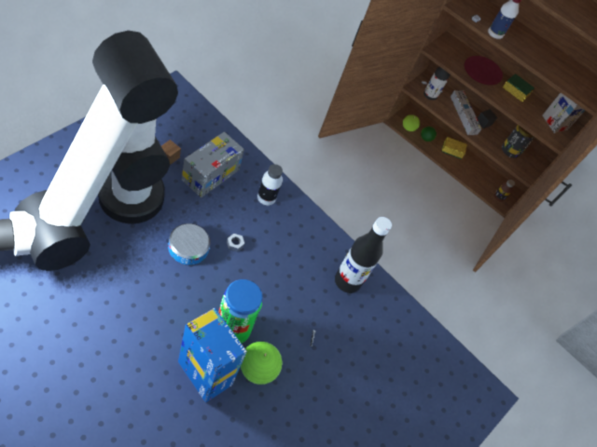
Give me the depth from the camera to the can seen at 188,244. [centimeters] ~135 centimetres
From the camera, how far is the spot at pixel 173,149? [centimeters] ~147 centimetres
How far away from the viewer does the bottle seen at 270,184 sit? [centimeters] ~142 centimetres
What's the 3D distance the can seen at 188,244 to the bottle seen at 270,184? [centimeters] ~22 centimetres
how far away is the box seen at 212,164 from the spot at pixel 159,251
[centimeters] ~22 centimetres
